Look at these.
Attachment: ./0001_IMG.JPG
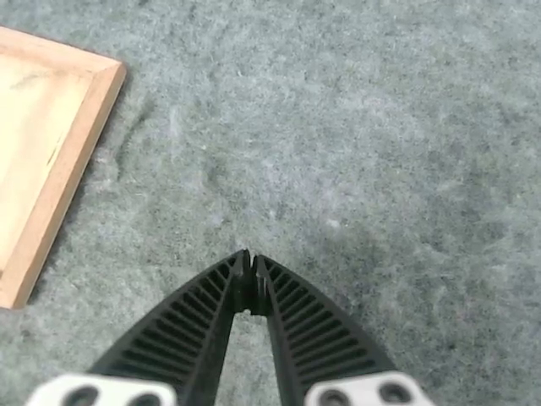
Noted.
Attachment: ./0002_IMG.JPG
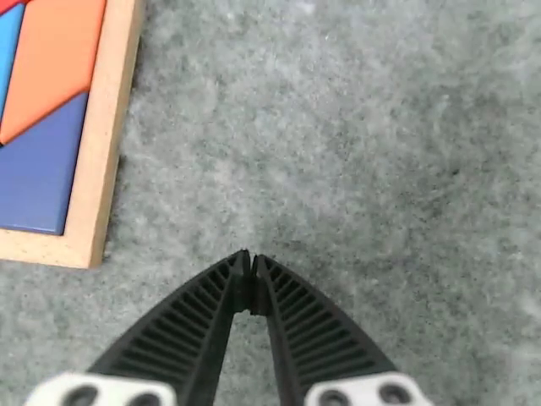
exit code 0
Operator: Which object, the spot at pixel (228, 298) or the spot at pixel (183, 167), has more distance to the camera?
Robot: spot at pixel (183, 167)
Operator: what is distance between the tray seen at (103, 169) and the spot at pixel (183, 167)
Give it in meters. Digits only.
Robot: 0.026
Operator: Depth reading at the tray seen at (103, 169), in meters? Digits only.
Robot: 0.129
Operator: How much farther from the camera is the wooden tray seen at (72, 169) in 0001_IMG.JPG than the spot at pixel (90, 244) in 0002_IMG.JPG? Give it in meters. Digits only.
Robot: 0.048
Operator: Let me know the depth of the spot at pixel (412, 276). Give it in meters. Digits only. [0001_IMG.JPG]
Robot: 0.178
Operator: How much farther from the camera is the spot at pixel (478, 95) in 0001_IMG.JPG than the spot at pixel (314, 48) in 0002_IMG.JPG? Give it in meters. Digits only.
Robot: 0.057
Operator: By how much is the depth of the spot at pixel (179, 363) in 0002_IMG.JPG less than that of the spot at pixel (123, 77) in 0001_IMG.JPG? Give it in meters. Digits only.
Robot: 0.111
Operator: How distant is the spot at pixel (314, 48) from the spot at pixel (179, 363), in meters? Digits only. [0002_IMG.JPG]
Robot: 0.119
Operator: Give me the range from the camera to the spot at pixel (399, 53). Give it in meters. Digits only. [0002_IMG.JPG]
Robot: 0.148
